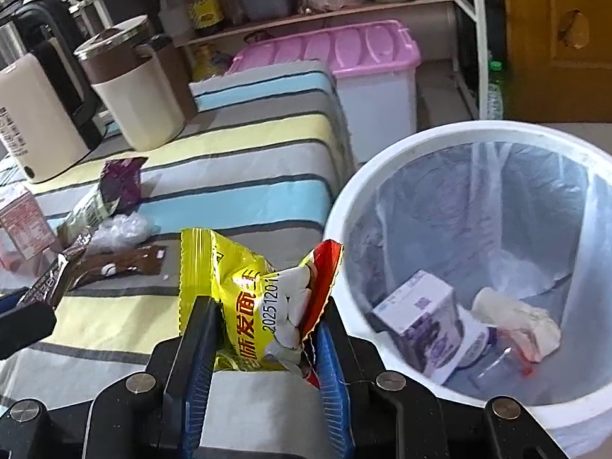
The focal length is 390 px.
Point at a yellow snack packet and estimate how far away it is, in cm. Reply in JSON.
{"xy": [271, 307], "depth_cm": 10.6}
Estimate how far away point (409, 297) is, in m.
0.257
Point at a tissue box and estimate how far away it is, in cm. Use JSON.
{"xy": [419, 311], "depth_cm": 24.3}
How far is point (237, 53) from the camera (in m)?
1.193
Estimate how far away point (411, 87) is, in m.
0.881
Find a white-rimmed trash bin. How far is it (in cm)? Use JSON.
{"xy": [527, 211], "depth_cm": 28.8}
